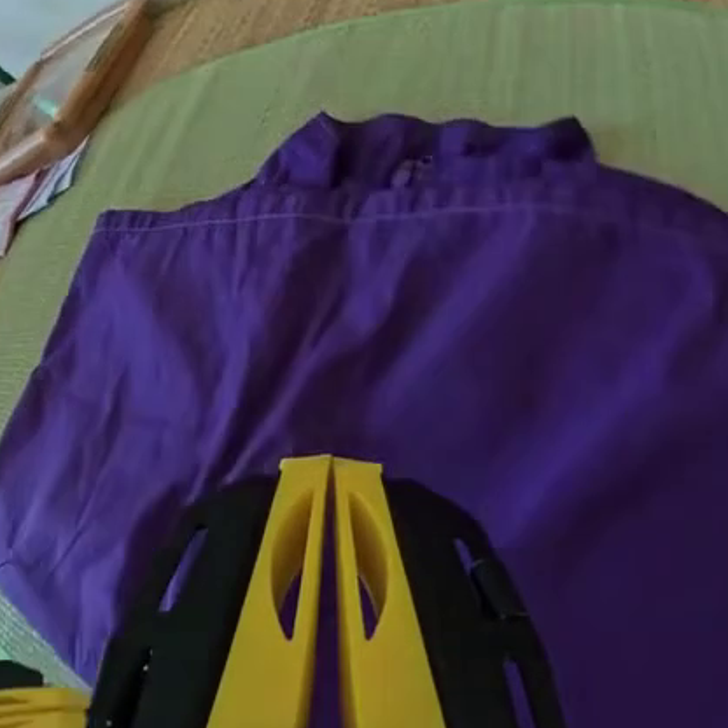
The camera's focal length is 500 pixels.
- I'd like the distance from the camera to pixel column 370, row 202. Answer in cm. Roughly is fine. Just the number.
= 40
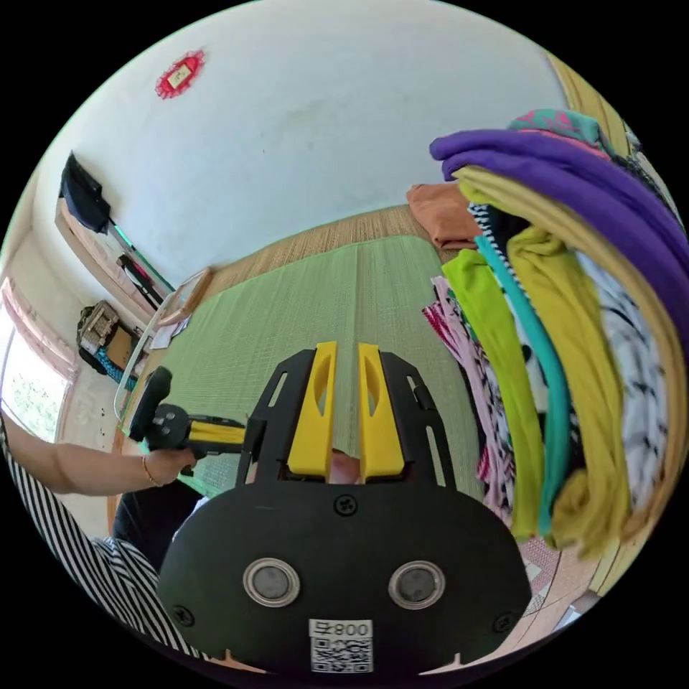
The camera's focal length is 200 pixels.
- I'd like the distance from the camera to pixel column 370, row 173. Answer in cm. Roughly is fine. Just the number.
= 70
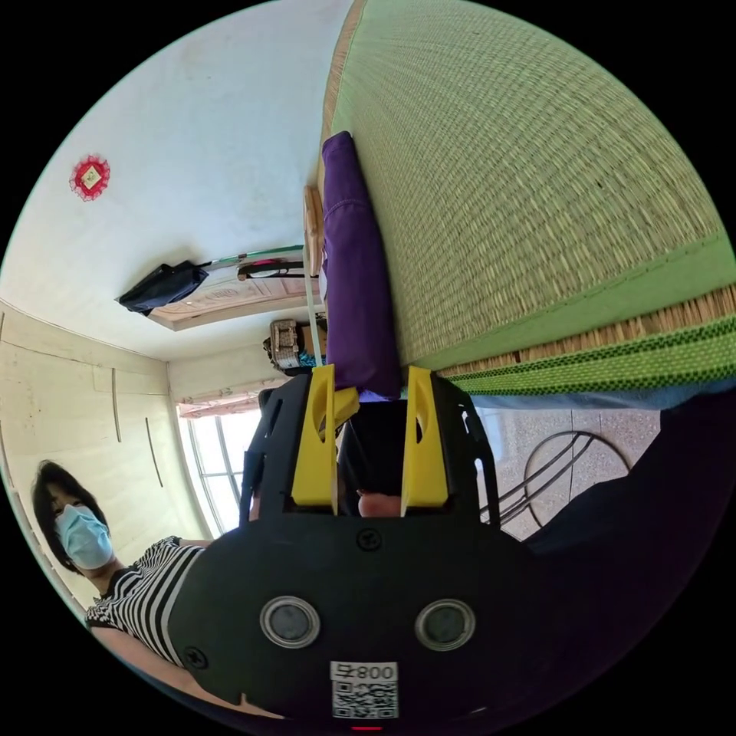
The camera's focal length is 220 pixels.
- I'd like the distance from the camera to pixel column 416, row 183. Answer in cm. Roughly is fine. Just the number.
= 17
